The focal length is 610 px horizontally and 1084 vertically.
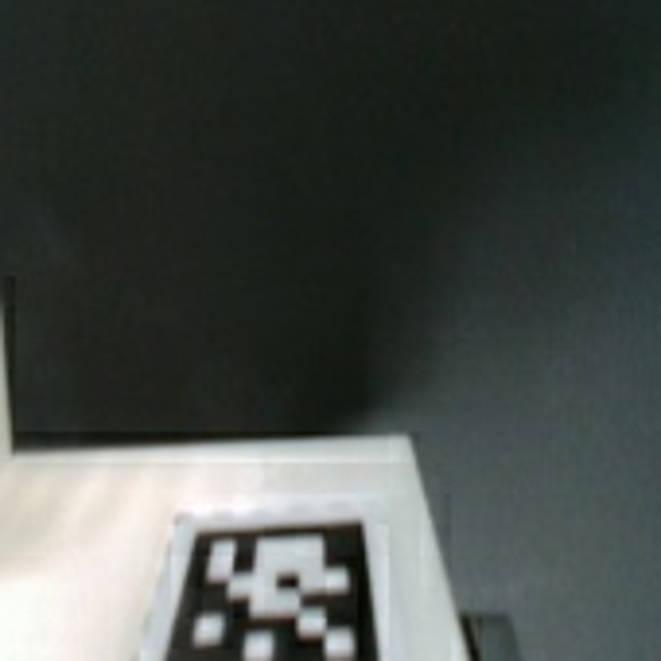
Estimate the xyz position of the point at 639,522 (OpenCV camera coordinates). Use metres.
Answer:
(0.056, 0.020, 0.111)

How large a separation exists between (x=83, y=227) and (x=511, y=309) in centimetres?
6.8

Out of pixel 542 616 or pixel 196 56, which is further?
pixel 542 616

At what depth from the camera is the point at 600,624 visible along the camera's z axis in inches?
4.48

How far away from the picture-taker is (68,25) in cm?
8.8

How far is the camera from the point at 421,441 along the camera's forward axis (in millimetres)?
104

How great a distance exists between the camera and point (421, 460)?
10.5 cm

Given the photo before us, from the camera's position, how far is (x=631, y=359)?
4.17 inches

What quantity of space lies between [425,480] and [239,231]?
0.040 meters

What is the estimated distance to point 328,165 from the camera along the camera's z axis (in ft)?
0.312

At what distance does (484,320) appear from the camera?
0.102m

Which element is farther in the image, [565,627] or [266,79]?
[565,627]

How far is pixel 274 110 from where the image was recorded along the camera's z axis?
9.3 centimetres

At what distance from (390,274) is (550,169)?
27 mm

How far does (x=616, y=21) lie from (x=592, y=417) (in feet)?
0.122

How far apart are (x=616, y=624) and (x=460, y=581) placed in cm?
3.1

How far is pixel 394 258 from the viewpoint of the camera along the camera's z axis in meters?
0.099

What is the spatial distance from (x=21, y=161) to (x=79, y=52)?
1.3cm

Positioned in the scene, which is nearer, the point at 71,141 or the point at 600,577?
the point at 71,141

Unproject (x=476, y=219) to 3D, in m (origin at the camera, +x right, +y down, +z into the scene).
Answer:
(0.024, -0.010, 0.099)

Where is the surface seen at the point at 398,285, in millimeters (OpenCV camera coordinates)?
(11, -4, 99)
